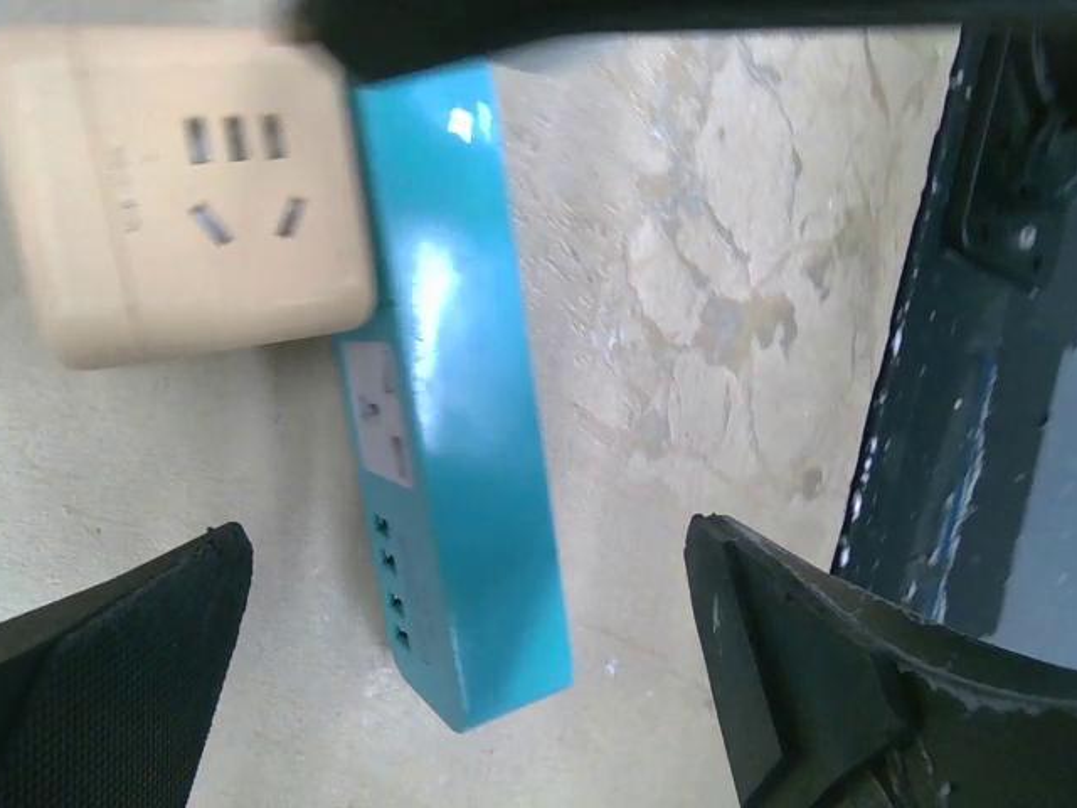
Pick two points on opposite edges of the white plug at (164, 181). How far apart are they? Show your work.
True size ≈ 5.7 cm
Endpoints: (9, 205), (355, 152)
Apparent size = √((355 - 9)² + (205 - 152)²) = 350 px
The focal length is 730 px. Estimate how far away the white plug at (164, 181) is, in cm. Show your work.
Distance = focal length · true size / apparent size = 730 · 5.7 / 350 = 11.9 cm
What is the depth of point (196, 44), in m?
0.12
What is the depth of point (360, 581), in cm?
20.2
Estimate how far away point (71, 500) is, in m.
0.17
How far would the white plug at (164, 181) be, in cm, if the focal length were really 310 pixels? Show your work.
Distance = focal length · true size / apparent size = 310 · 5.7 / 350 = 5.0 cm
